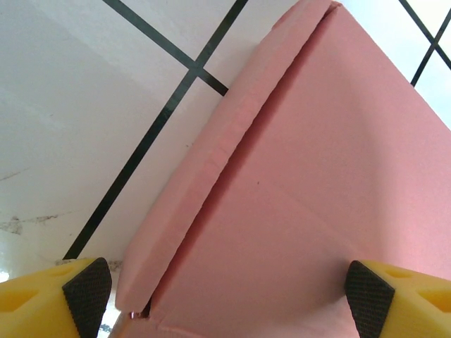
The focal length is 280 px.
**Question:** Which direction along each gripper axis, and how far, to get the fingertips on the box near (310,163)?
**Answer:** 28 millimeters right; 32 millimeters up; 18 millimeters forward

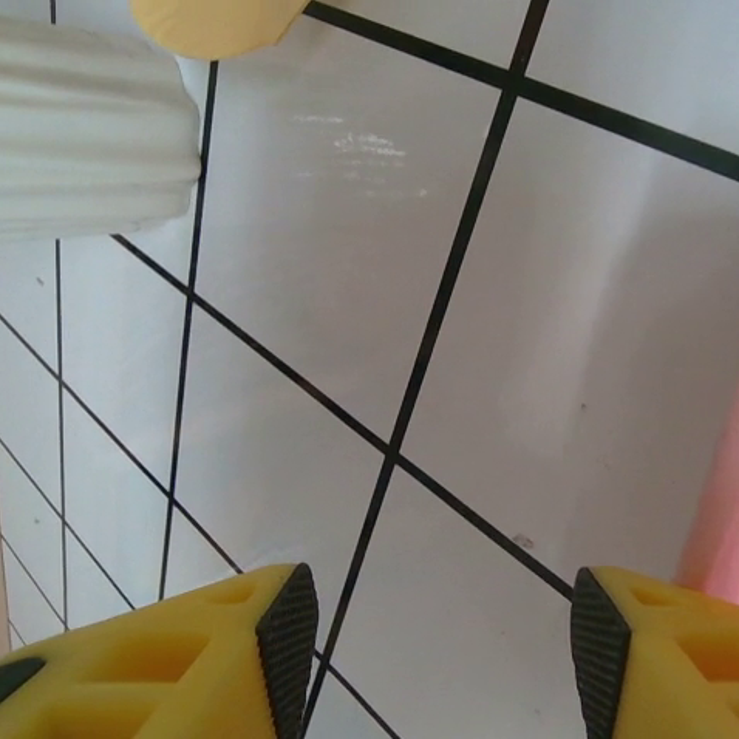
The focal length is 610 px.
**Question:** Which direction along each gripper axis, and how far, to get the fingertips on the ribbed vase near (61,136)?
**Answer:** 100 millimeters left; 57 millimeters up; 100 millimeters forward

